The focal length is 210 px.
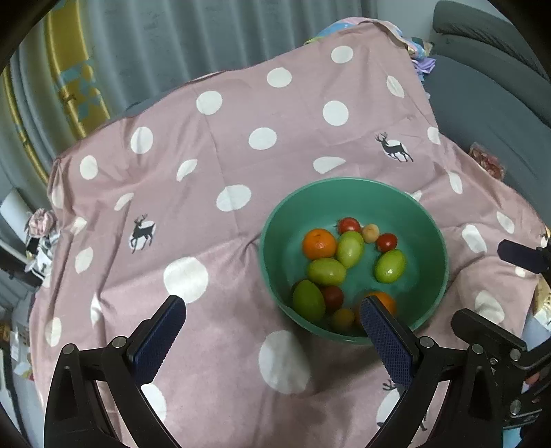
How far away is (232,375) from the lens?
19.8 centimetres

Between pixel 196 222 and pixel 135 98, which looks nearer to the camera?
pixel 196 222

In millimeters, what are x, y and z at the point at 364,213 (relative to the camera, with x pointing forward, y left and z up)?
(284, -130, 32)

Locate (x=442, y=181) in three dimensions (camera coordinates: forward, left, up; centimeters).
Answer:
(34.0, -36.3, 11.6)

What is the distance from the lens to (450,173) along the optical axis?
1.139 feet

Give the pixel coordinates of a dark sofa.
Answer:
(489,86)

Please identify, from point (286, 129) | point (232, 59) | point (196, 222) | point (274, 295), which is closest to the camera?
point (274, 295)

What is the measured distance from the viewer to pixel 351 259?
247 millimetres

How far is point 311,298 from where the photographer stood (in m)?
0.20

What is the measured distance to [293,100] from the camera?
470 millimetres

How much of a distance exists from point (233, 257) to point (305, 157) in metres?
0.28

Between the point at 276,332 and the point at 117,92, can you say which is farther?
the point at 117,92

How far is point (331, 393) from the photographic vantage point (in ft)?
0.46

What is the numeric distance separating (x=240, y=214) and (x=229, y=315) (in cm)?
17.2

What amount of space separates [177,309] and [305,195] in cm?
21.0

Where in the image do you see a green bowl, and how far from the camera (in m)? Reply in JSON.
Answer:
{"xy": [351, 183], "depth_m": 0.264}

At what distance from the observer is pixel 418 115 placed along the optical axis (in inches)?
15.99

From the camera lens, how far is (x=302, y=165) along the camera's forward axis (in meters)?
0.42

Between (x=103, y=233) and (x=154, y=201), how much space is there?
15.3 centimetres
